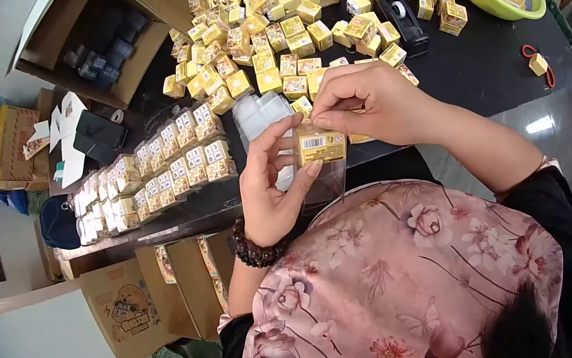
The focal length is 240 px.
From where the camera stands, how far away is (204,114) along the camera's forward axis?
1.606 feet

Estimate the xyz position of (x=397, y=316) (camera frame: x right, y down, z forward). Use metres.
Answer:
(0.093, 0.118, 0.162)

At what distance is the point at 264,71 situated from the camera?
463mm

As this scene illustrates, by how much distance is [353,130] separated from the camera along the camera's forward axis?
200 mm

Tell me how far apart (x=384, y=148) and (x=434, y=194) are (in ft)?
0.784

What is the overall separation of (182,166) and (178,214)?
156mm

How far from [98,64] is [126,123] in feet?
0.800

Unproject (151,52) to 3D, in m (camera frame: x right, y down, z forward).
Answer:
(-0.450, -0.409, 0.609)

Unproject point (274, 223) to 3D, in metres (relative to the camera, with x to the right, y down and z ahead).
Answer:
(-0.012, 0.046, 0.244)

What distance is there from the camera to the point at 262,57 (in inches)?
18.19

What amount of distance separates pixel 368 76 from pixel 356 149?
0.295 meters

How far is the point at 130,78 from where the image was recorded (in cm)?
64.0

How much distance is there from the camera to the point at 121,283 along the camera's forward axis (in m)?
0.954

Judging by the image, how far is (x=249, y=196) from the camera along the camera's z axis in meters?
0.235

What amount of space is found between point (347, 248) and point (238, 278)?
16.4cm

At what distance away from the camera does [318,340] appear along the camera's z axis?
0.615 ft

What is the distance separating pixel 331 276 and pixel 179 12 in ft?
1.969

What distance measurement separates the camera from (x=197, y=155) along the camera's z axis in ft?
1.632
